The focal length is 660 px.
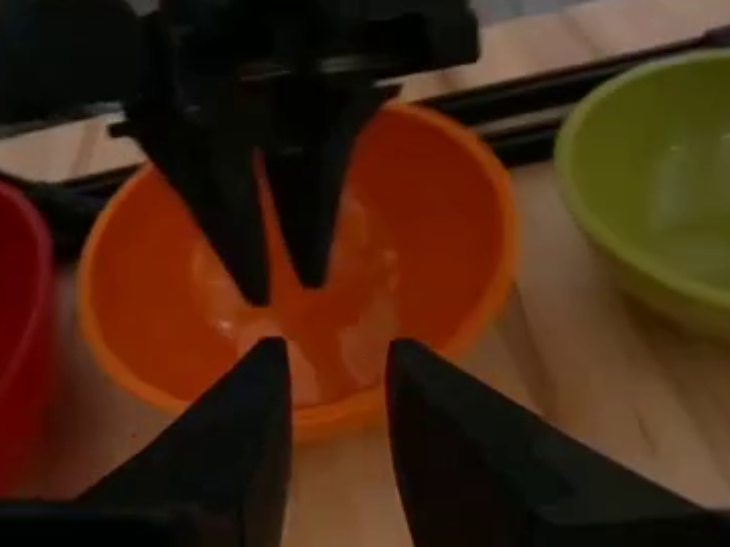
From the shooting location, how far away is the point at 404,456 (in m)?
0.096

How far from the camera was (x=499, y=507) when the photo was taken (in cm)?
6.7

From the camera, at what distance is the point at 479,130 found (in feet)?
1.592

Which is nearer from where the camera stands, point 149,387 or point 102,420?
point 149,387

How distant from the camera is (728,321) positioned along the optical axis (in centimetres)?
30.8

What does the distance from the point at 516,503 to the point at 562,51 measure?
0.531 metres

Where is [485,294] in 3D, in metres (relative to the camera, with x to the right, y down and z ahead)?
(0.050, 0.009, 0.293)

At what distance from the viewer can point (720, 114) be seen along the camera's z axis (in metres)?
0.401

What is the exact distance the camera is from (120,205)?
1.152 ft

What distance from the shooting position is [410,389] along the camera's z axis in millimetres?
91

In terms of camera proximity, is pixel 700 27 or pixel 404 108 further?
pixel 700 27

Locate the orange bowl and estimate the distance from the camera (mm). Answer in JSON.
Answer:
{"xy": [430, 233], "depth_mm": 369}

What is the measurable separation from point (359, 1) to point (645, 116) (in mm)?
281

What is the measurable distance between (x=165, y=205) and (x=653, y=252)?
282 millimetres

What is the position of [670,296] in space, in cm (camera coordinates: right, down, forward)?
(13.4, 1.0, 31.5)

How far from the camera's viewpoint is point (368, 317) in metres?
0.388

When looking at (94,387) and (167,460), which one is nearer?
(167,460)

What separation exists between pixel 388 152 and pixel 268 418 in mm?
319
